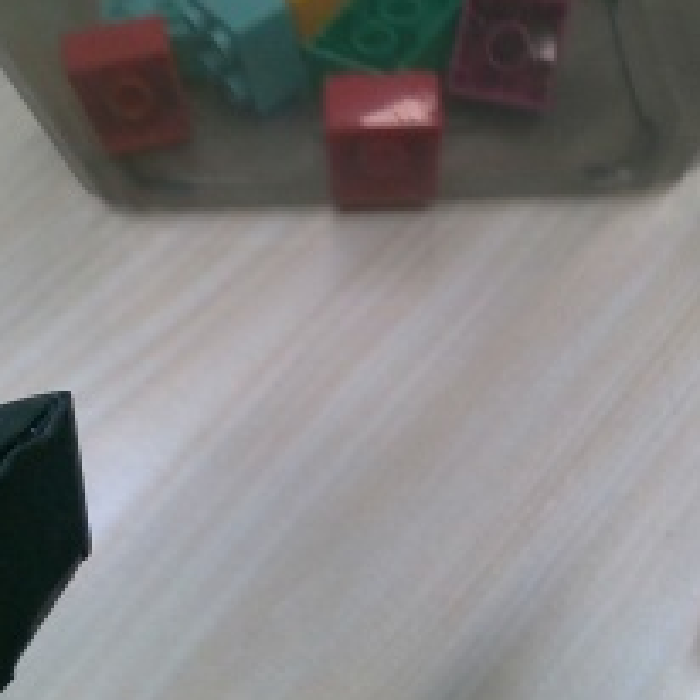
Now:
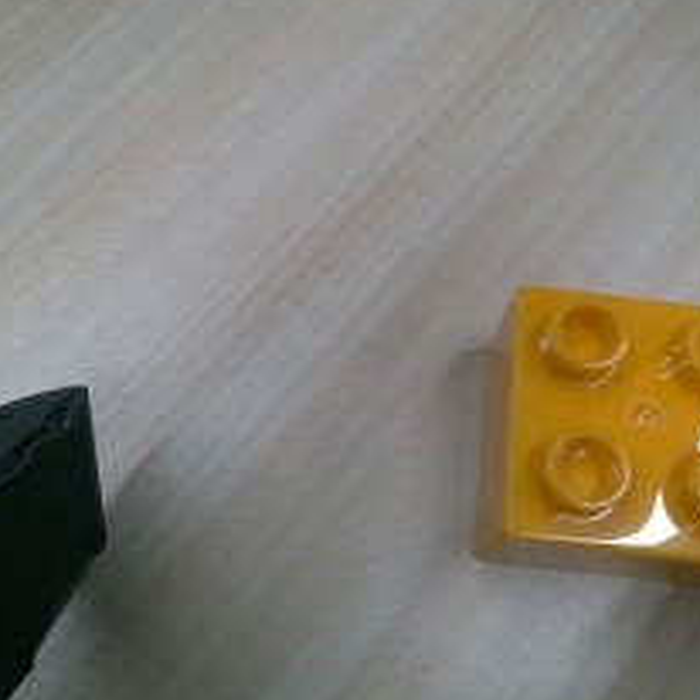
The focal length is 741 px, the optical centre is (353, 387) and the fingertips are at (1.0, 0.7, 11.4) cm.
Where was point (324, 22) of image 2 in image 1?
[557, 311]
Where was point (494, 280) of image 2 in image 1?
[680, 486]
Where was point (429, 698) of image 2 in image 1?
out of view
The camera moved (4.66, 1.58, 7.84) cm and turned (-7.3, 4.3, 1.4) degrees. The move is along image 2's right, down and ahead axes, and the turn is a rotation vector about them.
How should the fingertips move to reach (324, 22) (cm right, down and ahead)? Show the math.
In image 1: (557, 311)
Lens distortion: small
Without the rotation = (557, 311) rotated by (7.3, -4.3, -1.4) degrees = (499, 212)
Shift in y = 212 - 22 = 190 px
Pixels from centre = 212 - 387 = -175 px
Depth = (focal length * move down - pixels from centre * move ahead) / shift = (741 * 1.58 - (-175) * 7.84) / 190 = (1170.78 - (-1372)) / 190 = 2542.78 / 190 = 13.4 cm
Right of the camera = (x - centre x) * depth / focal length = (324 - 353) * 13.4 / 741 = -0.5 cm
Down from the camera = (y - centre y) * depth / focal length = (22 - 387) * 13.4 / 741 = -6.6 cm
From the fingertips = (right, down, depth) - fingertips = (-0.5, -6.6, 13.4) - (1.0, 0.7, 11.4) = (-1.5, -7.3, 2.0) cm
Would closing now pinch that exact spot? no
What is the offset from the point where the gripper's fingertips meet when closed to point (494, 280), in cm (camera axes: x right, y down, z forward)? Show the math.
In image 1: (680, 486)
Lens distortion: small
Without the rotation = (680, 486) rotated by (7.3, -4.3, -1.4) degrees = (614, 382)
Shift in x = 614 - 494 = 120 px
Pixels from centre = 614 - 353 = 261 px
Depth = (focal length * move right - pixels from centre * move ahead) / shift = (741 * 4.66 - 261 * 7.84) / 120 = (3453.06 - 2046.24) / 120 = 1406.82 / 120 = 11.7 cm
Right of the camera = (x - centre x) * depth / focal length = (494 - 353) * 11.7 / 741 = 2.2 cm
Down from the camera = (y - centre y) * depth / focal length = (280 - 387) * 11.7 / 741 = -1.7 cm
From the fingertips = (right, down, depth) - fingertips = (2.2, -1.7, 11.7) - (1.0, 0.7, 11.4) = (1.2, -2.4, 0.3) cm
Would closing now pinch that exact spot? no
